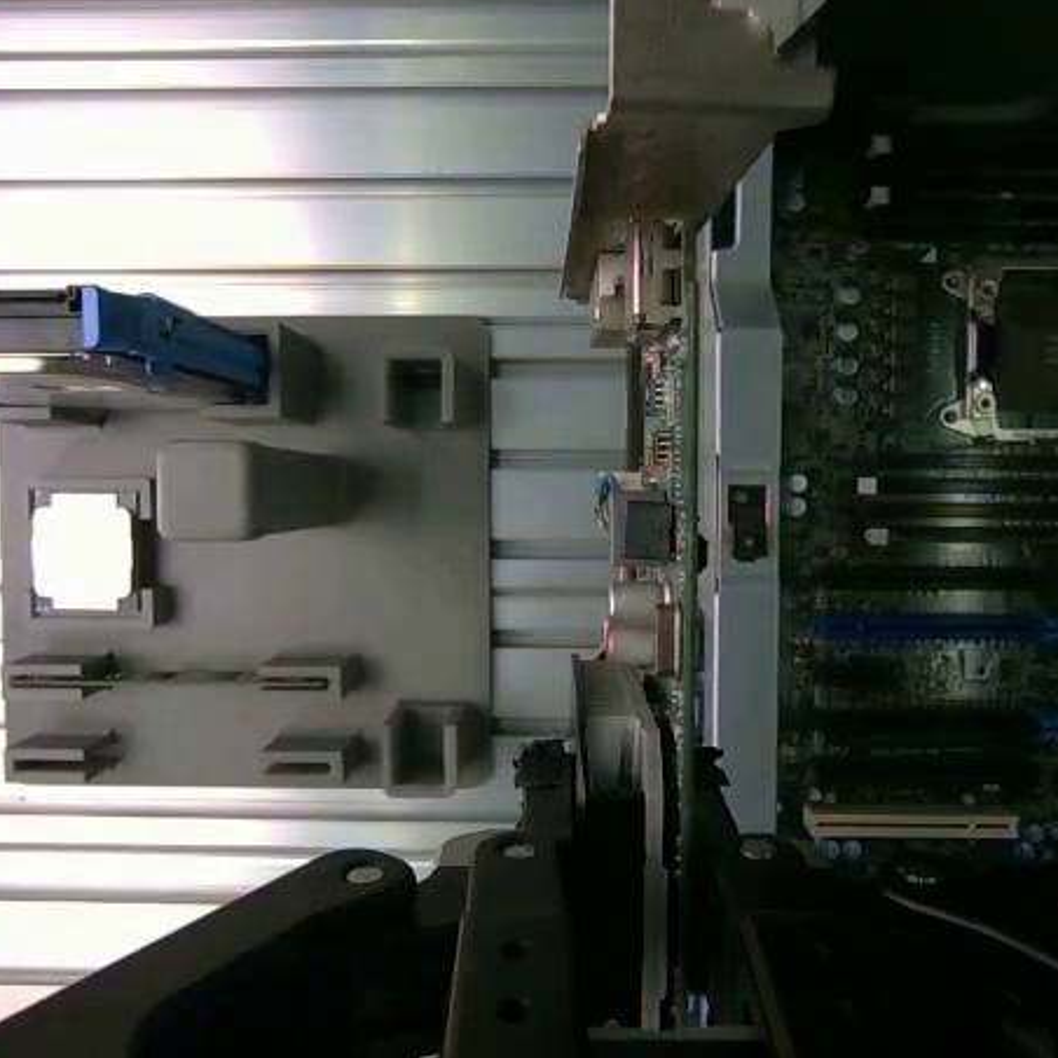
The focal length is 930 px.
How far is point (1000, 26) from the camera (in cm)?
29.9
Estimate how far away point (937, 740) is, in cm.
39.1
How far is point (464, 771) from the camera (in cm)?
40.7
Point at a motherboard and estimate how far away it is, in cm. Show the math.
Location: (1052, 485)
Edge pixels: (1046, 129), (1046, 860)
Size in the image = 860 - 129 = 731 px
Real size: about 30.6 cm
Distance = focal length * real size / size in the image = 930 * 30.6 / 731 = 38.9 cm
